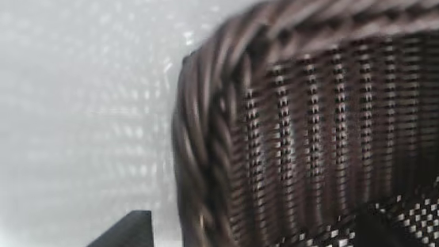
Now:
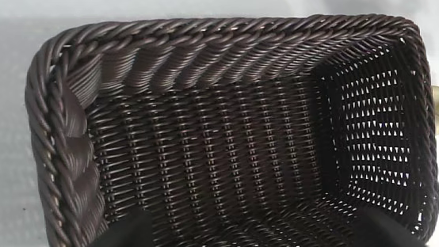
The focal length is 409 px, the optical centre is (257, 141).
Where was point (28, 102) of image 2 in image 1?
[181, 143]
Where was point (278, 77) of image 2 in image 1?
out of view
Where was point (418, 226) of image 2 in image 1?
out of view
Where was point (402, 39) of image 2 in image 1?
out of view
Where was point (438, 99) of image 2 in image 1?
out of view
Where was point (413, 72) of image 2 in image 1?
out of view
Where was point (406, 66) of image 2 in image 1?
out of view
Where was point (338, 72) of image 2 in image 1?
out of view
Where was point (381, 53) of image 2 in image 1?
out of view
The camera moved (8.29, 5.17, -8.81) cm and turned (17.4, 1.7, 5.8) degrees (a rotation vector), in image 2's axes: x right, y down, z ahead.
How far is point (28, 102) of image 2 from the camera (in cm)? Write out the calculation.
Same point in image 1: (181, 143)
Lens distortion: small
Corrected for the turn = (181, 143) rotated by (-17.4, -1.7, -5.8) degrees = (171, 281)
Parallax in y = 281 - 102 = 179 px
Pixels from centre = 281 - 141 = 140 px
Depth = (focal length · move down - pixels from centre · move ahead) / parallax = (409 · 5.17 - 140 · (-8.81)) / 179 = (2114.53 - (-1233.4)) / 179 = 3347.93 / 179 = 18.7 cm
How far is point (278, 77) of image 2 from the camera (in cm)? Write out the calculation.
Same point in image 1: out of view, so can't triangulate
Depth ≈ 35.4 cm
